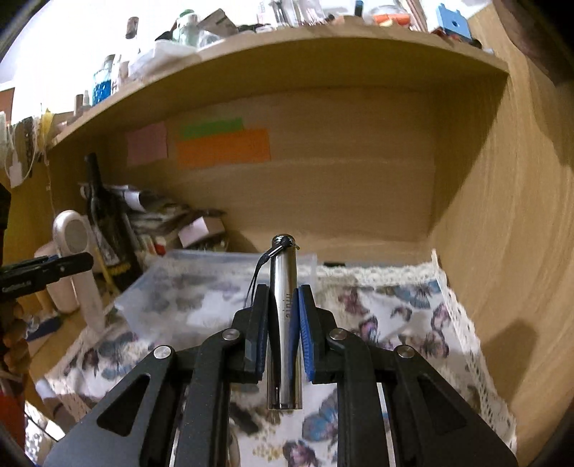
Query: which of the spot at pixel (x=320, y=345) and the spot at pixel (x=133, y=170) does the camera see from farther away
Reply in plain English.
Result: In terms of distance to the camera, between the spot at pixel (x=320, y=345) and the spot at pixel (x=133, y=170) the larger belongs to the spot at pixel (x=133, y=170).
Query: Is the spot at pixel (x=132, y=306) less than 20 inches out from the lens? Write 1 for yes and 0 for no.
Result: 1
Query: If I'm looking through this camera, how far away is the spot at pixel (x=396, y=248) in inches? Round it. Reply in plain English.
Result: The spot at pixel (x=396, y=248) is at a depth of 16 inches.
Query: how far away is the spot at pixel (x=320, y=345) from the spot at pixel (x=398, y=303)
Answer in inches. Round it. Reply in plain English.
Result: The real-world distance between the spot at pixel (x=398, y=303) and the spot at pixel (x=320, y=345) is approximately 12 inches.
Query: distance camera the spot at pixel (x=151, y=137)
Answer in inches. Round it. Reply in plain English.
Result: From the viewpoint of this photo, the spot at pixel (x=151, y=137) is 16 inches away.
